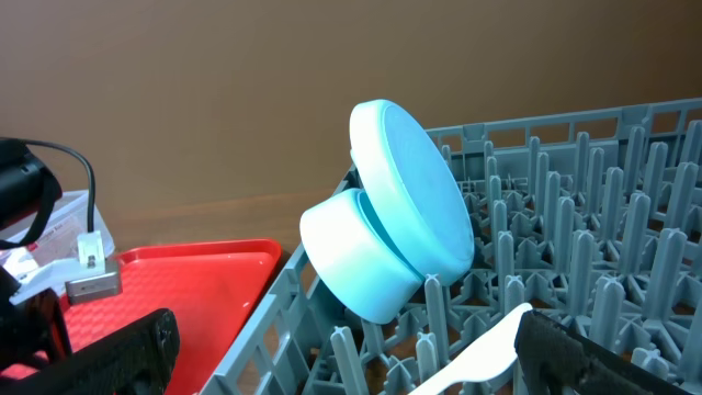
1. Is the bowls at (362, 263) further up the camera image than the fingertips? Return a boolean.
True
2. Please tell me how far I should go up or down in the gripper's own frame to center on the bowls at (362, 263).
Down 0.082 meters
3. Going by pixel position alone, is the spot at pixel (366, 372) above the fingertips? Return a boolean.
False
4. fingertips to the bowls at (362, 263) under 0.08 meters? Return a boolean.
False
